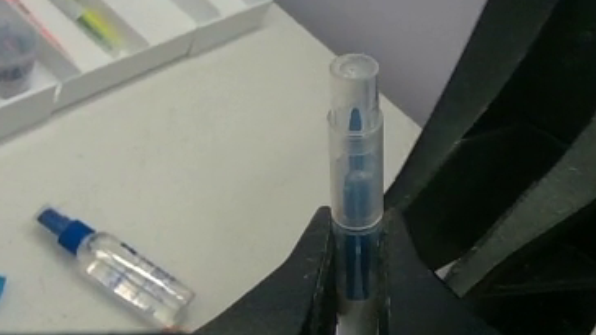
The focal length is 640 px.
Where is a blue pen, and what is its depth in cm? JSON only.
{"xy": [355, 121], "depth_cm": 10.2}
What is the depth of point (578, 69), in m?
0.179
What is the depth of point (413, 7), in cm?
78.2
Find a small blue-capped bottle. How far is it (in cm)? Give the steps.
Position in the image: (111, 263)
Opposite edges: (40, 211), (183, 315)
Apparent size = √((183 - 40)² + (315 - 211)²) = 177 px
Real size ≈ 13.0 cm
Depth = focal length · real size / apparent size = 640 · 13.0 / 177 = 47.0 cm
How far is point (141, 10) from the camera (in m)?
0.680
